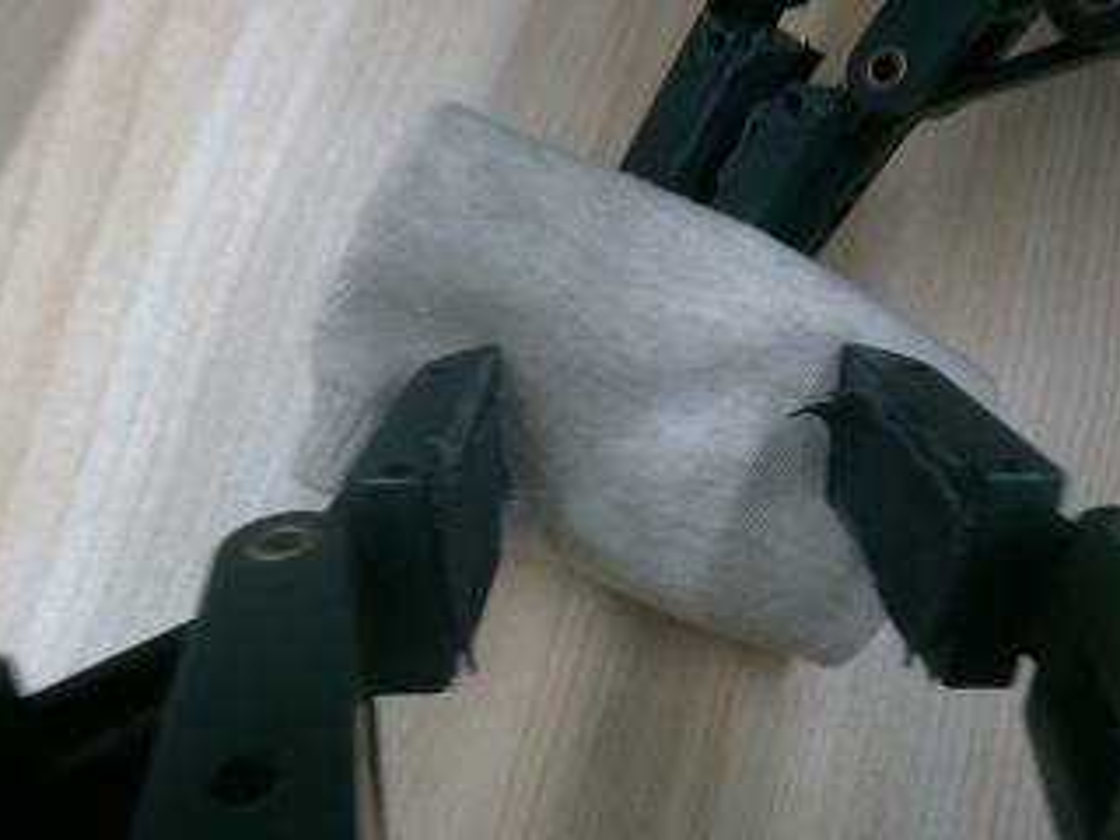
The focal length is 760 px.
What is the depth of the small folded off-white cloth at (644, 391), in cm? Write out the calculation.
Physical size: about 5.1 cm
Edge pixels: (575, 559), (719, 213)
Size in the image = sqrt((719 - 575)^2 + (559 - 213)^2) = 375 px
Depth = focal length * physical size / size in the image = 760 * 5.1 / 375 = 10.3 cm
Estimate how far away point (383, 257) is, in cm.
9.4
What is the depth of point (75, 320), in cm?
13.7
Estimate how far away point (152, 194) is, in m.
0.143
